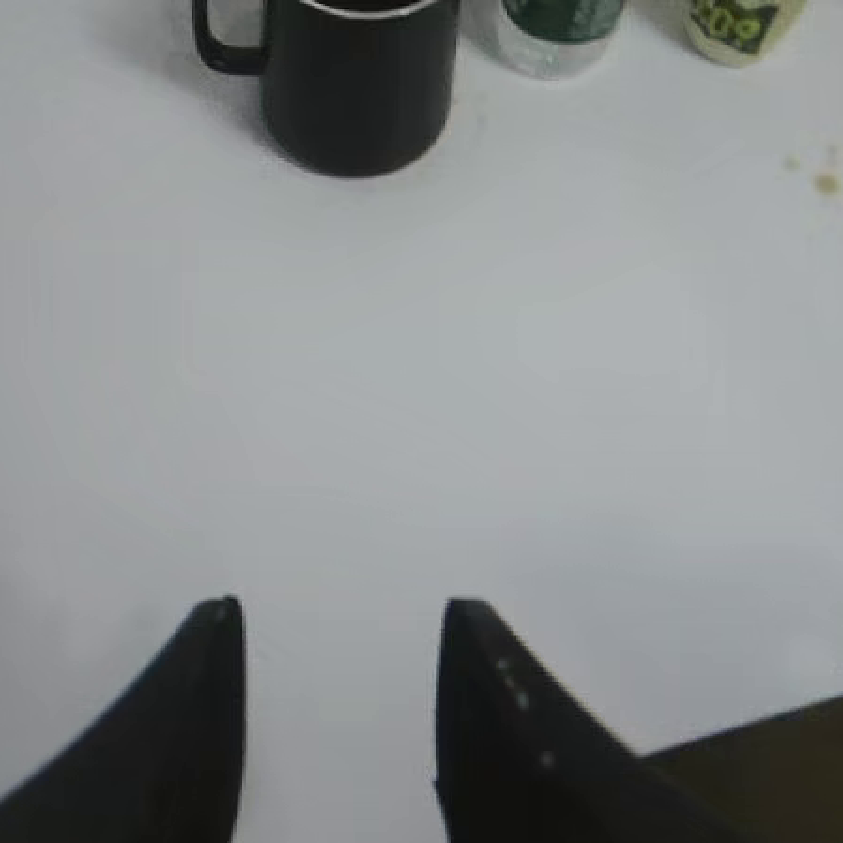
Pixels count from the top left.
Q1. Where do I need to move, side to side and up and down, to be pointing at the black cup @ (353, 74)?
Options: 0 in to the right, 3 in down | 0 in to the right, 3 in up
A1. 0 in to the right, 3 in up

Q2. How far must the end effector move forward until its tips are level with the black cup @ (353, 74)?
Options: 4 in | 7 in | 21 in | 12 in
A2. 12 in

